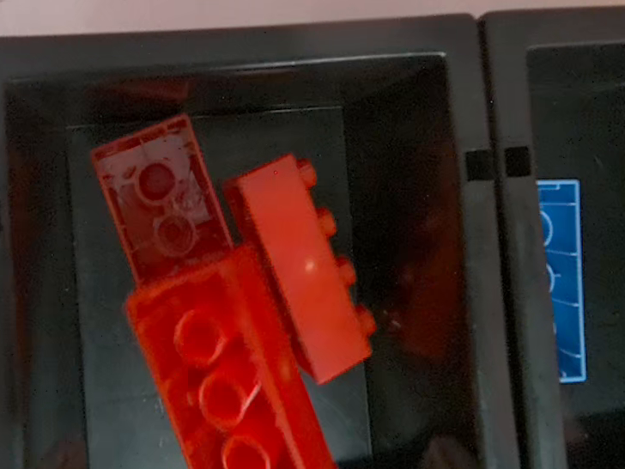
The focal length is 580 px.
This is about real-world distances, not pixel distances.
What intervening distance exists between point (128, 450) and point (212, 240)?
0.074 meters

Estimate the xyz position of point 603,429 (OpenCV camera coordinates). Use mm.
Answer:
(110, 68, 248)

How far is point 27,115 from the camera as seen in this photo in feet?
0.424

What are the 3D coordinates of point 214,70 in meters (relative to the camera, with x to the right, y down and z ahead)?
(-0.022, -0.034, 0.124)

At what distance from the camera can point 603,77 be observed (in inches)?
8.13

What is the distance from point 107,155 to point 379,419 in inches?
4.85

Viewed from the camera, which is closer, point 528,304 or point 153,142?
point 528,304

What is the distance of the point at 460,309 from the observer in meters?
0.148

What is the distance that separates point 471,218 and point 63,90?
0.325ft

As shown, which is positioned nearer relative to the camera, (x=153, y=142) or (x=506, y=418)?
(x=506, y=418)

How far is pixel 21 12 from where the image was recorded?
7.15 inches

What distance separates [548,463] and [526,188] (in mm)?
61

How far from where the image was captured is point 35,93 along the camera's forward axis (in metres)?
0.120

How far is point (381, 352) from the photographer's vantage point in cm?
20.4

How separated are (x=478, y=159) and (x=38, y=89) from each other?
4.05 inches

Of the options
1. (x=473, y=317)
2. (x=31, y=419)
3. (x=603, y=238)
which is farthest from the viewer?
(x=603, y=238)

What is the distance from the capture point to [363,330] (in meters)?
0.186

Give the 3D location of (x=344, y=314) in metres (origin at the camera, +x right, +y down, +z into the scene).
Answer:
(0.009, 0.022, 0.183)

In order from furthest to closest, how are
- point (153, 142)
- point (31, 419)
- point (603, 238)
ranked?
1. point (603, 238)
2. point (153, 142)
3. point (31, 419)

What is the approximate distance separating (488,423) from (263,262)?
73 mm

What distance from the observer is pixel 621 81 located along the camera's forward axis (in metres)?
0.218

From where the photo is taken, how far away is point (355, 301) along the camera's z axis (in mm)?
217
